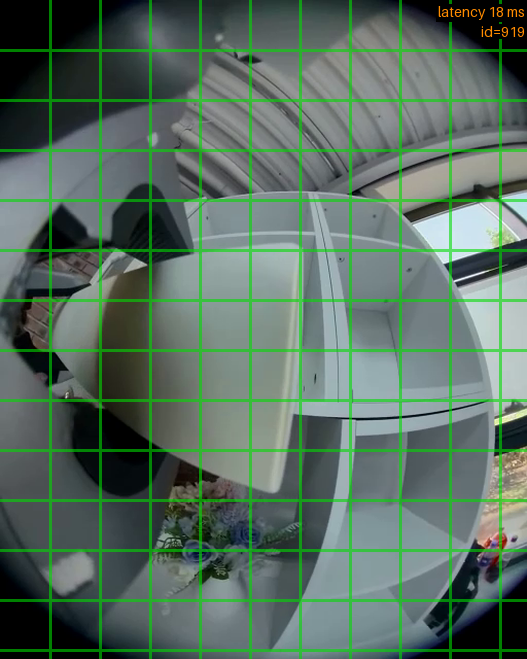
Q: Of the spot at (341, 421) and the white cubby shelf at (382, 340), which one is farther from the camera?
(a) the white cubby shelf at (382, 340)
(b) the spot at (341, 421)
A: a
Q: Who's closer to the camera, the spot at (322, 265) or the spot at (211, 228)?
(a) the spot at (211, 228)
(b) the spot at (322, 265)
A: b
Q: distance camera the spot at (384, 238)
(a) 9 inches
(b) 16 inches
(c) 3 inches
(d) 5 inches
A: b
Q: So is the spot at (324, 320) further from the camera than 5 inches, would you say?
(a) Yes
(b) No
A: a
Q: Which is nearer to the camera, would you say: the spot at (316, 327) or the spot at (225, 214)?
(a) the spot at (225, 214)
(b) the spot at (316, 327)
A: b
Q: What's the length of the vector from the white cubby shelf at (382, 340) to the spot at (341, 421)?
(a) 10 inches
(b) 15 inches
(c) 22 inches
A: b
